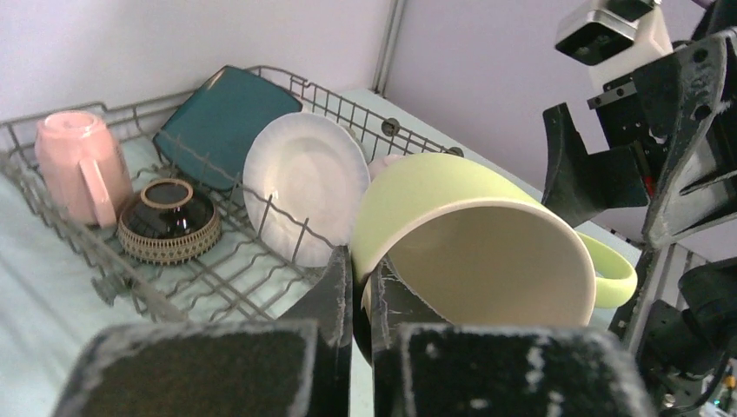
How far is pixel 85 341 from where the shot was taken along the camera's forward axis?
13.75 inches

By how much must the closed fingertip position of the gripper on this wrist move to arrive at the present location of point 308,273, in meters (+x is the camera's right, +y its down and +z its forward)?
(-0.075, 0.062, 0.317)

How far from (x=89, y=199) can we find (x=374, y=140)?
1.607 feet

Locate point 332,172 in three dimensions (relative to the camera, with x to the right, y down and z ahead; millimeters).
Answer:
(-46, -44, 444)

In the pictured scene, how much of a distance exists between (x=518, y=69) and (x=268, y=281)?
652 mm

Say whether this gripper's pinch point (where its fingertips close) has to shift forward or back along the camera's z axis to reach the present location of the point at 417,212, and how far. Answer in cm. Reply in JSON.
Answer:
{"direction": "back", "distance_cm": 3.6}

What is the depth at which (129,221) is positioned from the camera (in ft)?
1.33

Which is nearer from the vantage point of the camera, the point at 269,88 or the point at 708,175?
the point at 708,175

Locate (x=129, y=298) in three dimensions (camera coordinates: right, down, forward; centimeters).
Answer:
(-25.6, 9.4, 39.1)

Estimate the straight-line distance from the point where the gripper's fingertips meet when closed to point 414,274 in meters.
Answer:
0.04

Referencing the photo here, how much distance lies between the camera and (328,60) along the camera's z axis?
0.83 meters

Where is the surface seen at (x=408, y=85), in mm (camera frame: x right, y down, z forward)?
(95, -317, 955)

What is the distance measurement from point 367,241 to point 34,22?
558 mm

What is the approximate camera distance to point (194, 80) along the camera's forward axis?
0.62 m

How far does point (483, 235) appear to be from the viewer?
6.79 inches

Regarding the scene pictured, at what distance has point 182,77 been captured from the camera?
60.7 cm

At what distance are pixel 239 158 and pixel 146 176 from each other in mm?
145

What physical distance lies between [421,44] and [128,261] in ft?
2.50

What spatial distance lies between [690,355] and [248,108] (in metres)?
0.65

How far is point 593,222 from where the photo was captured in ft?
2.34

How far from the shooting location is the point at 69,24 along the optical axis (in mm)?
463

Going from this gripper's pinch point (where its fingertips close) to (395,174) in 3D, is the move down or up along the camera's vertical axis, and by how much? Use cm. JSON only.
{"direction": "up", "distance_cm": 3.2}

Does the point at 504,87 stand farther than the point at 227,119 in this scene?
Yes

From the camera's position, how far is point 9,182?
47.3 cm

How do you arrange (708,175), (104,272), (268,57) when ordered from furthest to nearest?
(268,57)
(104,272)
(708,175)

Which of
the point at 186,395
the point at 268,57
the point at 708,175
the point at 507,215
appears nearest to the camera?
the point at 186,395

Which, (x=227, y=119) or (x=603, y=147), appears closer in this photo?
(x=227, y=119)
